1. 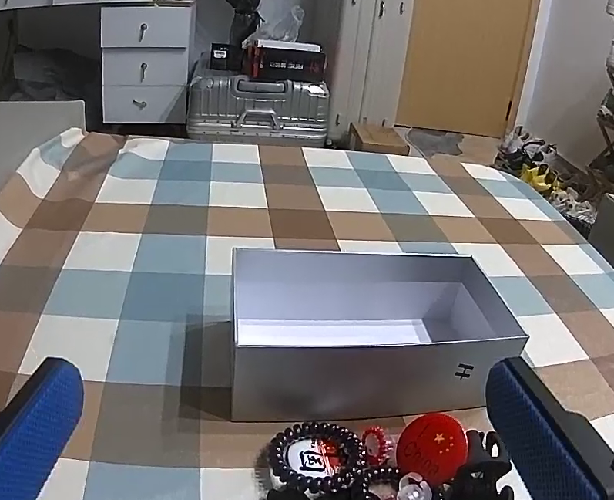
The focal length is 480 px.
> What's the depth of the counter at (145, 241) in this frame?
Close to 0.423 m.
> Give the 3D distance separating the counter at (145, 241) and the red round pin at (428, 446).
Roughly 0.307 m.
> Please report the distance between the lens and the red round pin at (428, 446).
Close to 0.239 m.
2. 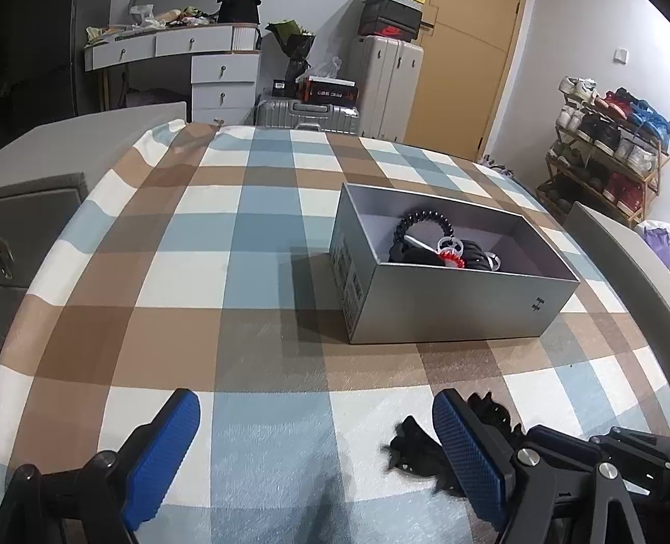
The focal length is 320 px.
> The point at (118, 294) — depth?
Maybe 0.190 m.
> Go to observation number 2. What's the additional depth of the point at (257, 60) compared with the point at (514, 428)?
Depth difference is 1.156 m.
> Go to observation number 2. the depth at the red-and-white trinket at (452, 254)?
0.209 m or so.
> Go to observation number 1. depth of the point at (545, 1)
The camera is 2.085 m from the point at (545, 1).
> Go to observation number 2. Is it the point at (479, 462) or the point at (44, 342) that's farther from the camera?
Looks like the point at (44, 342).
